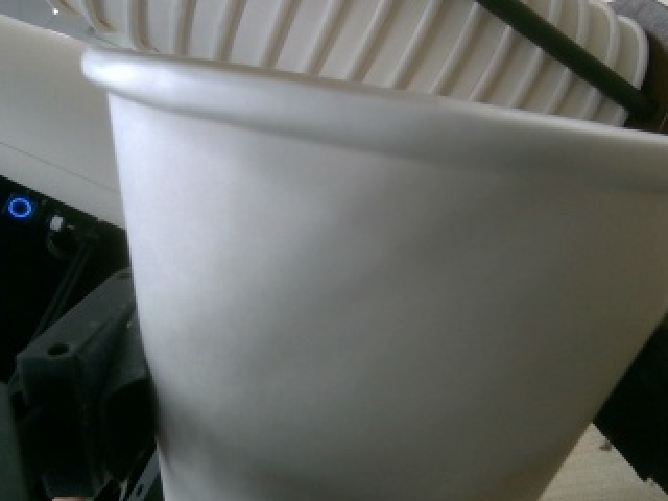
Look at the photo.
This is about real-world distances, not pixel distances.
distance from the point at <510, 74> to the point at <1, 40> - 185mm
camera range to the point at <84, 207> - 196mm
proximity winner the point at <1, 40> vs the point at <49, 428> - The point at <49, 428>
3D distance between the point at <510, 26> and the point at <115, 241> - 1490mm
